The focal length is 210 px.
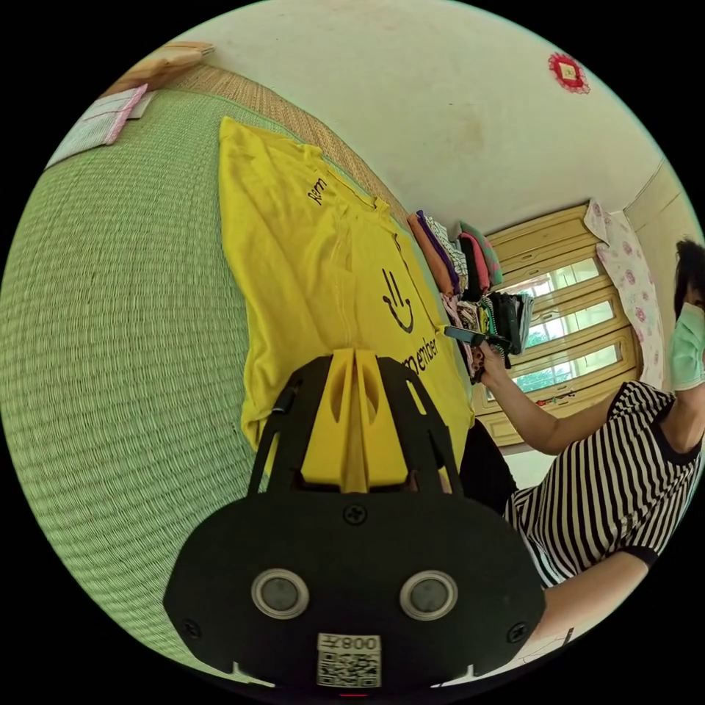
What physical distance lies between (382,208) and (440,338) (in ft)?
1.462

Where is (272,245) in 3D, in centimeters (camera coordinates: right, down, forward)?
(-6.9, -9.4, 15.1)

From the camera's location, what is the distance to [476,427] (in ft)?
2.169

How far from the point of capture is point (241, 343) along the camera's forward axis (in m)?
0.137

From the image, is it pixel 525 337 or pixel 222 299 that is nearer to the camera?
pixel 222 299

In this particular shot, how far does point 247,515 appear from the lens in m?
0.044

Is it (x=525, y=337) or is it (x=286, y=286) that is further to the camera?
(x=525, y=337)

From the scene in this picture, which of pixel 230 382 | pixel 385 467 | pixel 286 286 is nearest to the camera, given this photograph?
pixel 385 467

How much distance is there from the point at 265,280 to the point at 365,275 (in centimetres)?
21.5

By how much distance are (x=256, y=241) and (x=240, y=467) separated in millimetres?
166

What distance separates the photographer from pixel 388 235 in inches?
20.12

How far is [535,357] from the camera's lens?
1501 millimetres

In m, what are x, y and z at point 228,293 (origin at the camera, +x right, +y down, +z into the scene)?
(-0.096, -0.049, 0.136)

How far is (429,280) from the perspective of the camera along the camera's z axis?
2.888ft

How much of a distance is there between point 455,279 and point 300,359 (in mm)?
1025

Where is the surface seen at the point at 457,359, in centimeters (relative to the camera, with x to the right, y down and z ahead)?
(47.4, 1.0, 87.7)

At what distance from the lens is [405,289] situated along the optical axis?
1.618ft

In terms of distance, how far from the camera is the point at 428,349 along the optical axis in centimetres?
50.8

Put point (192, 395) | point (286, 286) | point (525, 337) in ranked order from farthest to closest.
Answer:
point (525, 337) > point (286, 286) > point (192, 395)

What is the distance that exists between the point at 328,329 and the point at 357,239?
227 millimetres

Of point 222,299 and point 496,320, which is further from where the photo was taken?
point 496,320

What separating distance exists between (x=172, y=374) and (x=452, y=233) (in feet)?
6.139

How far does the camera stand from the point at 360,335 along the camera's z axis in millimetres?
263
